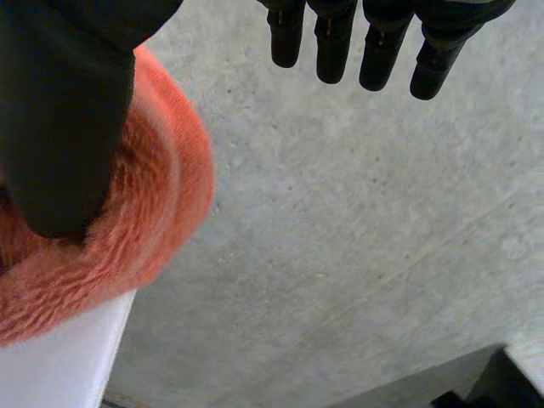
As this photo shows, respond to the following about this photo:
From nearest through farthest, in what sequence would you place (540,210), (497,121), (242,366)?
1. (497,121)
2. (540,210)
3. (242,366)

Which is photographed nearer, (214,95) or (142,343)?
(214,95)

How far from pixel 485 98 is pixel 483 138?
0.237 feet

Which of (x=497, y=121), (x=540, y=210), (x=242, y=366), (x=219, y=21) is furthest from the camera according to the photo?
(x=242, y=366)

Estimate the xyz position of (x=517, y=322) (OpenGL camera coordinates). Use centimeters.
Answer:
(64.5, -31.5, -86.1)

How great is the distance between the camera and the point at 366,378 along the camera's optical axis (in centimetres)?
91.3

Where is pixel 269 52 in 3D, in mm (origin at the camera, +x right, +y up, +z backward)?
(1, 215, -482)

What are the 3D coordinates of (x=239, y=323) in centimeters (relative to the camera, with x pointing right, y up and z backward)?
(-6.7, -27.4, -75.0)

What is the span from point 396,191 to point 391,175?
38 millimetres

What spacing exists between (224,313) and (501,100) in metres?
0.66

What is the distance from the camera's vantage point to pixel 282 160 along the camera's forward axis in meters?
0.57

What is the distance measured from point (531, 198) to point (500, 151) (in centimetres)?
14.9

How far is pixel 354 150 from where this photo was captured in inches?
22.53

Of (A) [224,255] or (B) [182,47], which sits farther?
(A) [224,255]

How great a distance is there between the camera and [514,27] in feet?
1.65

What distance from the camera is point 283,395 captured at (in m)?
0.91

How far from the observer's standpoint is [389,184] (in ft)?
2.01

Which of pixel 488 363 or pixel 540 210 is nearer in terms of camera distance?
pixel 540 210

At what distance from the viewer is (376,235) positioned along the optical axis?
669 mm

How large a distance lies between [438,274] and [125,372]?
2.506ft

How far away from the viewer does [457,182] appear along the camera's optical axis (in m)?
0.63

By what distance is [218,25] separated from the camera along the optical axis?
458mm

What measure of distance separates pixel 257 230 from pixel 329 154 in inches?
7.59
